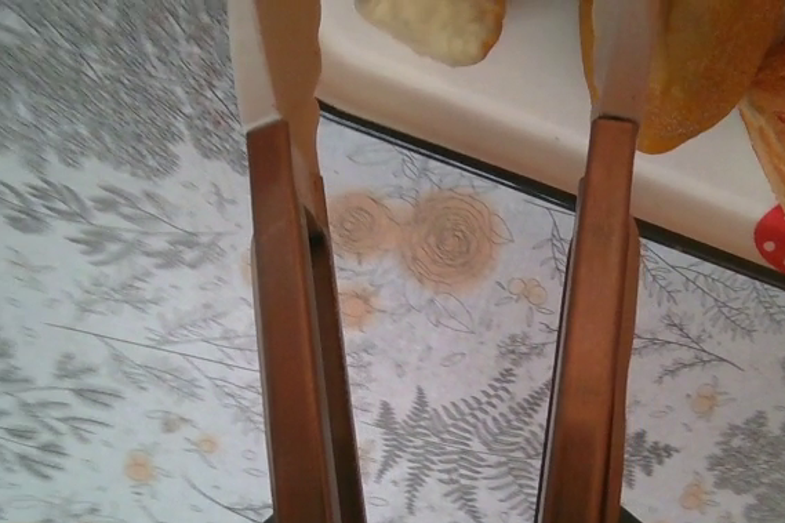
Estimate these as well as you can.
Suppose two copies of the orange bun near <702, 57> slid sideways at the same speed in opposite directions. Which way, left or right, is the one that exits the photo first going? right
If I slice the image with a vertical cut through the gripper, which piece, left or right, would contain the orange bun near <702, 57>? right
